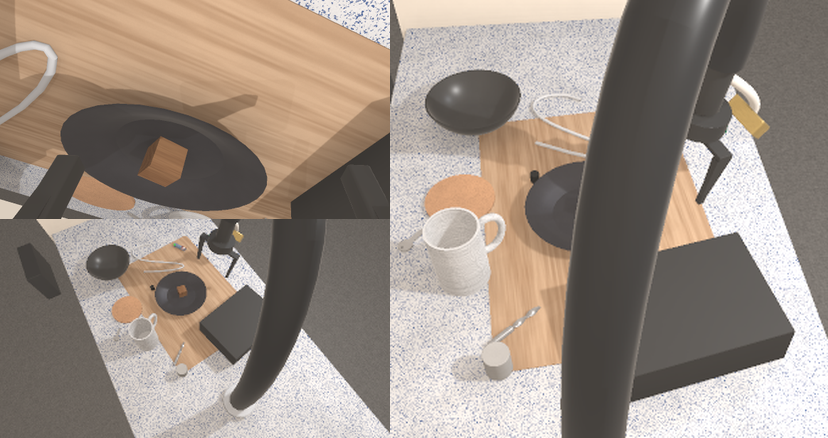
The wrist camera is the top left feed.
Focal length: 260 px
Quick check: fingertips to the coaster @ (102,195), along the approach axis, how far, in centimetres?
12.2 cm
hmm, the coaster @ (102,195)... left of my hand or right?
left
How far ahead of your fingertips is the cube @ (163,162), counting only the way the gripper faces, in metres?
0.063 m
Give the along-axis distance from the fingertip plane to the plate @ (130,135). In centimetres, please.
8.8 cm
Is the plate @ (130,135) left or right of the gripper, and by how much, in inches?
left: 2.9 in
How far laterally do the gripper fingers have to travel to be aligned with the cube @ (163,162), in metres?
left: 0.042 m
